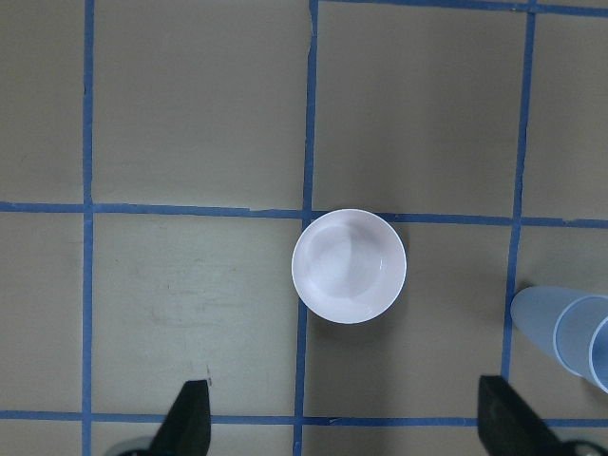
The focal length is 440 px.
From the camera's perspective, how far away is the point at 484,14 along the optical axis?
486 millimetres

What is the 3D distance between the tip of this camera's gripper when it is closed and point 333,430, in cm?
39.4

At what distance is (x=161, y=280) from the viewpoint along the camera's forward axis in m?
0.493

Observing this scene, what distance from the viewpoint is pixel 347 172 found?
0.493 metres

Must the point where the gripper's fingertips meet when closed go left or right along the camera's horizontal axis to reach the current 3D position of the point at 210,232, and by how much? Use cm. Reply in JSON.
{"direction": "left", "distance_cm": 12.0}

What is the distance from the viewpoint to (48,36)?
1.540ft

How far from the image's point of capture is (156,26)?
0.473m

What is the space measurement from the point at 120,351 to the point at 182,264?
12.2 centimetres

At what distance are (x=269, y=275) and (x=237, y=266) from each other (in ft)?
0.124

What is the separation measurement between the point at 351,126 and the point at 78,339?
0.388 m

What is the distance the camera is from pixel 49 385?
1.627ft

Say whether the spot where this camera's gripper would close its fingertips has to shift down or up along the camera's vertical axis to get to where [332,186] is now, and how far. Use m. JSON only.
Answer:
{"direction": "up", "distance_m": 0.106}

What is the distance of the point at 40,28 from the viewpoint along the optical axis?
1.537ft

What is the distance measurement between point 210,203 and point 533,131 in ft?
1.221

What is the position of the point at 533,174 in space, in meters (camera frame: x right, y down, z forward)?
(0.258, -0.063, 0.500)

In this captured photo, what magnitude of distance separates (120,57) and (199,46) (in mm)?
87

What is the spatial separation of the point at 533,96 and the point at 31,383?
65.1 centimetres

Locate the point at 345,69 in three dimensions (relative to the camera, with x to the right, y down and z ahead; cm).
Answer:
(4.3, -17.6, 48.5)

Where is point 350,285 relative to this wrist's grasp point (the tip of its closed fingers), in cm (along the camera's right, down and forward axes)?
(3.7, 0.6, 33.8)

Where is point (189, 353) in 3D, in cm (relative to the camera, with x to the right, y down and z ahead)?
(-13.3, 14.1, 50.0)

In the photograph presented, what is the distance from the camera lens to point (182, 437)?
11.6cm

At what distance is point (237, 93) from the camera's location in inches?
18.97
